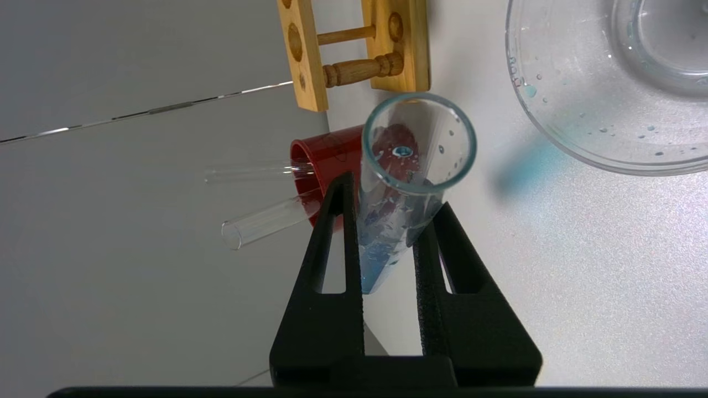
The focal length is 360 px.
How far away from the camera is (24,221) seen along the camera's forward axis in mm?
364

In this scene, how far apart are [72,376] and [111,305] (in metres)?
0.102

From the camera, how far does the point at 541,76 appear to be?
0.460 feet

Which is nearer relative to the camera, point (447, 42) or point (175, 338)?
point (447, 42)

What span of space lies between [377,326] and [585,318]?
1.251ft

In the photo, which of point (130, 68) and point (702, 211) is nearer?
point (702, 211)

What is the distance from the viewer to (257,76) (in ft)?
1.361

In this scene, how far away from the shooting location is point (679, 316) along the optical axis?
151 millimetres

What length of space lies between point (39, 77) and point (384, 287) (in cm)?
42.8

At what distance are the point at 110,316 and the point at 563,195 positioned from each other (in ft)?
1.624

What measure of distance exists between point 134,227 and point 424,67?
0.366 m

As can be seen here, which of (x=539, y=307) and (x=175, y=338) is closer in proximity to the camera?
(x=539, y=307)

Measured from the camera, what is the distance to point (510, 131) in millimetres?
202

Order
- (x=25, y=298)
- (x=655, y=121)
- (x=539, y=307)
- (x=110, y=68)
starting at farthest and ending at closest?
(x=25, y=298) → (x=110, y=68) → (x=539, y=307) → (x=655, y=121)

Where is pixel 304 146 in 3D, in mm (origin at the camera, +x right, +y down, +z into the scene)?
(-34, -37, 266)

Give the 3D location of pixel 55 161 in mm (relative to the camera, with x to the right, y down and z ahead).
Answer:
(-299, -35, 358)

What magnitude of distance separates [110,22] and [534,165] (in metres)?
0.391

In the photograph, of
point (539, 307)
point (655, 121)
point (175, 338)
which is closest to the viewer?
point (655, 121)

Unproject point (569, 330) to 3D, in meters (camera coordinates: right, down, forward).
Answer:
(0.128, 0.078, 0.207)

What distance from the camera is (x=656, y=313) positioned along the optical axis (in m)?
0.159

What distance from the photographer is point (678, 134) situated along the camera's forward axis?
4.67 inches

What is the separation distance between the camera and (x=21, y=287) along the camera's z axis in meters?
0.380

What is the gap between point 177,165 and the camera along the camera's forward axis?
40.9 centimetres
